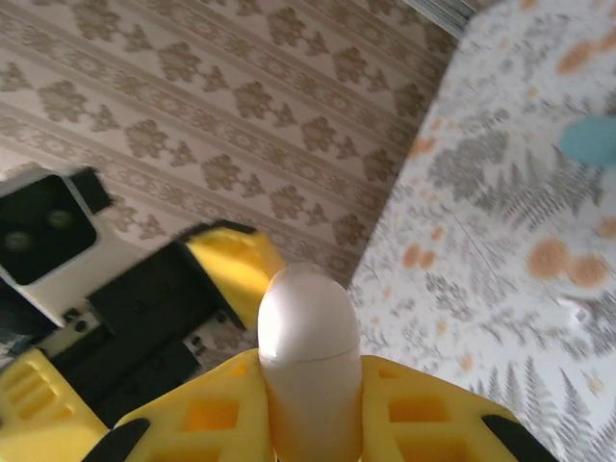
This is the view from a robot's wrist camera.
foreground pick, the spot at (102, 118) vs the spot at (587, 102): the spot at (587, 102)
true distance the spot at (102, 118) to the spot at (51, 344): 0.553 m
distance camera to the spot at (51, 344): 0.178 m
the spot at (65, 260) distance from lens: 0.176 m
camera proximity the spot at (448, 273) vs the spot at (346, 397): the spot at (346, 397)
